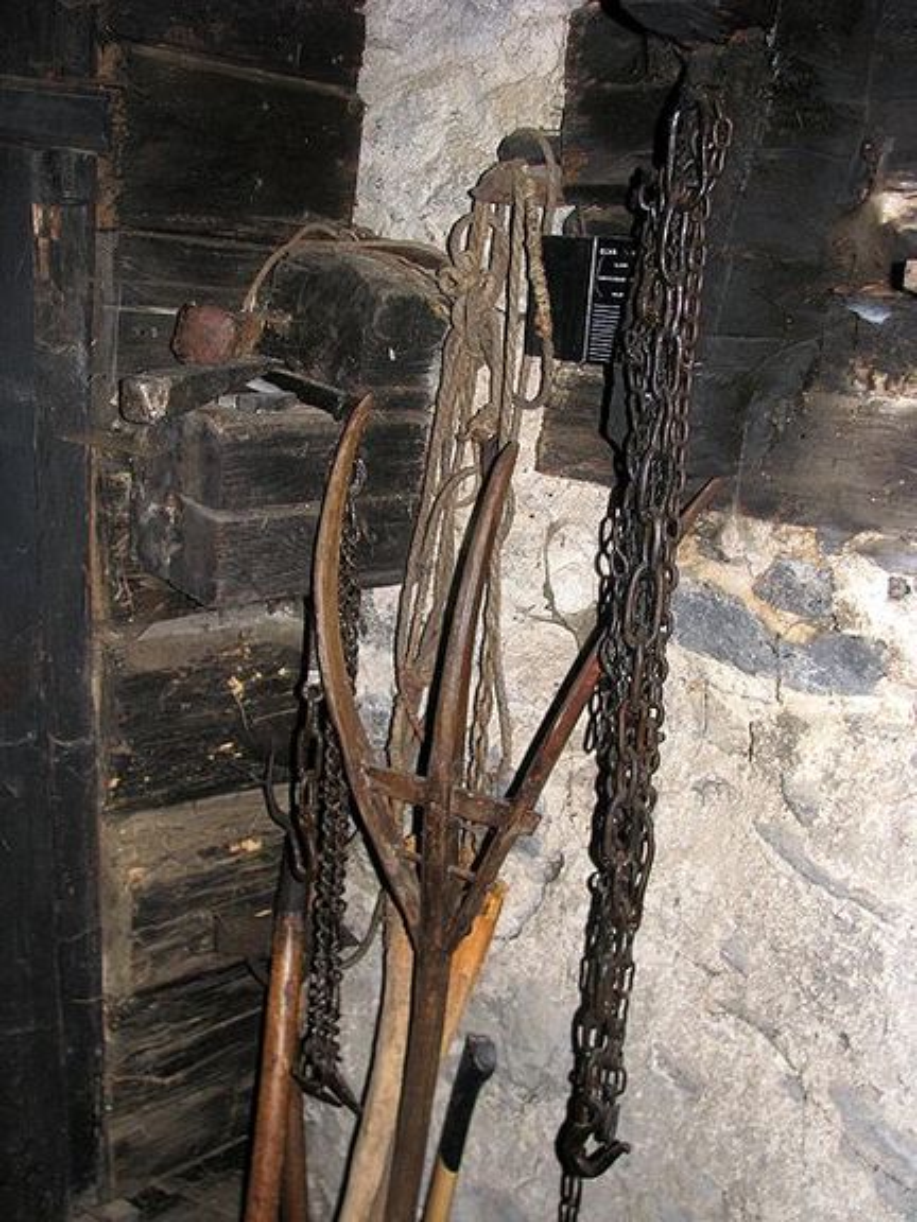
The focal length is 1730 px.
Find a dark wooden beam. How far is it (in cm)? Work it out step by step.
Pixel: (226, 147)
Edges: (117, 132), (355, 164)
Span in the image = √((355 − 117)² + (164 − 132)²) = 240 px
Real span ≈ 22.8 cm
Depth = focal length × real span / span in the image = 1730 × 22.8 / 240 = 164.3 cm
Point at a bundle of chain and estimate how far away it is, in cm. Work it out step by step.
Pixel: (635, 620)
Edges: (576, 1214), (686, 85)
Span in the image = √((686 − 576)² + (1214 − 85)²) = 1134 px
Real span ≈ 89.5 cm
Depth = focal length × real span / span in the image = 1730 × 89.5 / 1134 = 136.5 cm
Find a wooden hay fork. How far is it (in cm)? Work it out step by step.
Pixel: (436, 788)
Edges: (366, 399), (410, 1220)
Span in the image = √((410 − 366)² + (1220 − 399)²) = 822 px
Real span ≈ 73.7 cm
Depth = focal length × real span / span in the image = 1730 × 73.7 / 822 = 155.1 cm
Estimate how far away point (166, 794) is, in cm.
182.0
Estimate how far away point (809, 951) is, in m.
1.523
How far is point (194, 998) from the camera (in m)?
1.928
